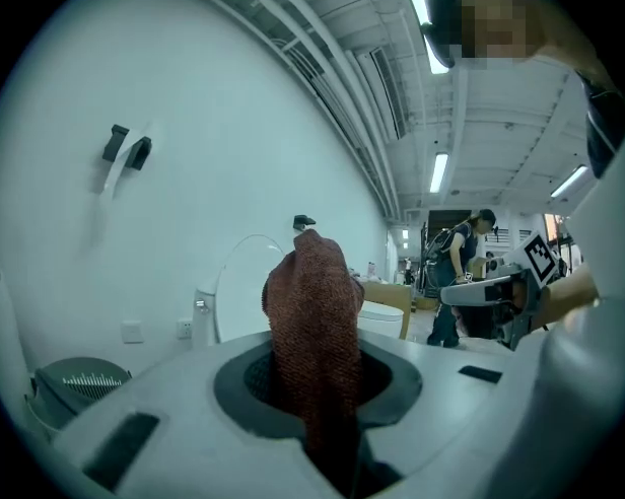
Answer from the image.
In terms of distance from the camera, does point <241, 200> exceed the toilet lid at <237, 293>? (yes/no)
Yes
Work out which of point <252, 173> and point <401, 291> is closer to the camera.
Point <252, 173>
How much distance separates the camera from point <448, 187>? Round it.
253 centimeters
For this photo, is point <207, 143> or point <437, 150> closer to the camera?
Point <207, 143>
